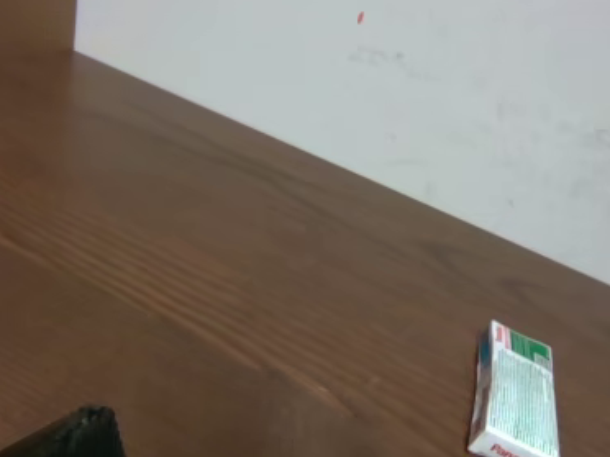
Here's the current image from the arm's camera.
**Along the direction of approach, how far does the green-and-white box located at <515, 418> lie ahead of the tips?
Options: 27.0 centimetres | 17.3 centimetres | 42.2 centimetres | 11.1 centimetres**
17.3 centimetres

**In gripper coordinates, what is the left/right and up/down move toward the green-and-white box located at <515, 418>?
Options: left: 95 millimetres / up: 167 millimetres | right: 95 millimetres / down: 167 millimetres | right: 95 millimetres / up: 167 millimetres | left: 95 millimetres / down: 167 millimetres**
right: 95 millimetres / down: 167 millimetres

